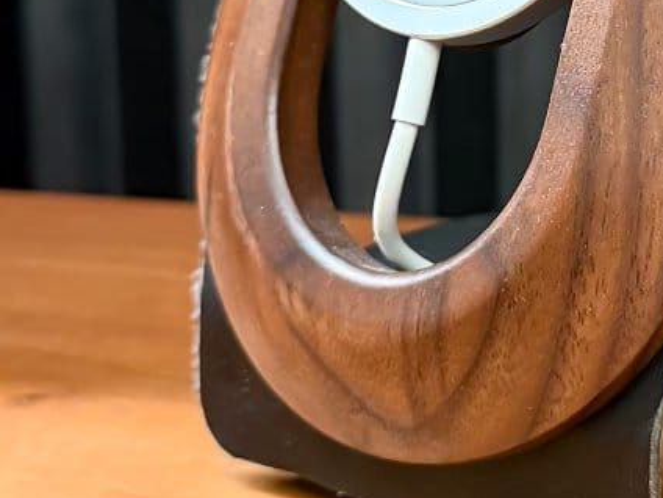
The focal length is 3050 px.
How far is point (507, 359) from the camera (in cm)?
35.0
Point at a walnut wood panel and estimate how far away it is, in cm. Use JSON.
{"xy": [623, 21], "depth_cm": 34.6}
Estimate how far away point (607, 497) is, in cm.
35.1
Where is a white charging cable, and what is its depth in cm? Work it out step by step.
Pixel: (404, 149)
Edges: (391, 265), (422, 39)
Apparent size = √((422 − 391)² + (265 − 39)²) = 228 px
Actual size ≈ 2.8 cm
Distance from the camera = focal length × actual size ÷ apparent size = 3050 × 2.8 ÷ 228 = 37.5 cm
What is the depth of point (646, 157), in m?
0.344
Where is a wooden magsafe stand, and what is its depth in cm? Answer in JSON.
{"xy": [641, 155], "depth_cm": 34.4}
